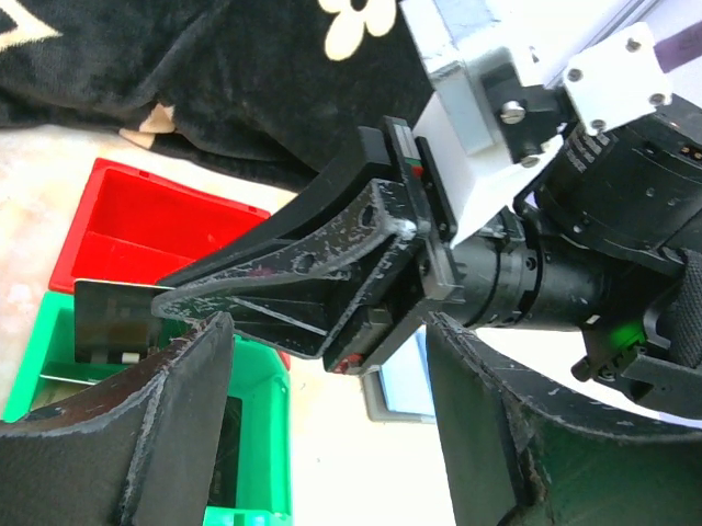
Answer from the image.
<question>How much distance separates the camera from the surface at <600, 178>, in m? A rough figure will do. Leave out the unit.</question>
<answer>0.18</answer>
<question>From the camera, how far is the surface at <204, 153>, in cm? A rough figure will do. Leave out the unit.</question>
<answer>50</answer>
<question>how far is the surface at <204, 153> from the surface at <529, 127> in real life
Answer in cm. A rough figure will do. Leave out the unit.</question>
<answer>43</answer>
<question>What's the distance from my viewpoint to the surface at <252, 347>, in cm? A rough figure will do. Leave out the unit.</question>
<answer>34</answer>
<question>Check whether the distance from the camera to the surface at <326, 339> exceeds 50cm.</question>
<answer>no</answer>
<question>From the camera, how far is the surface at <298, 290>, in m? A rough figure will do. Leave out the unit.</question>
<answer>0.20</answer>
